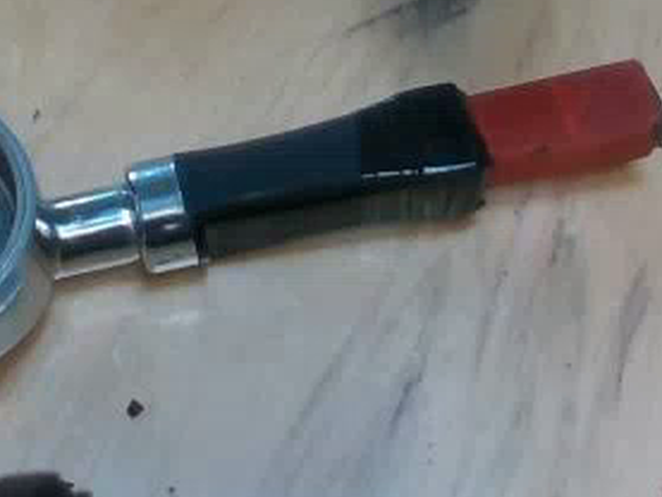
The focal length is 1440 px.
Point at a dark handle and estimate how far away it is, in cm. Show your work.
Location: (407, 161)
Endpoints: (187, 216), (481, 142)
Span in pixels = √((481 − 187)² + (216 − 142)²) = 303 px
True span ≈ 7.1 cm
Depth = focal length × true span ÷ span in pixels = 1440 × 7.1 ÷ 303 = 33.7 cm
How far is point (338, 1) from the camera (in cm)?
39.1
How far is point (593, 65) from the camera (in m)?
0.389
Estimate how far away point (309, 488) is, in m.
0.320
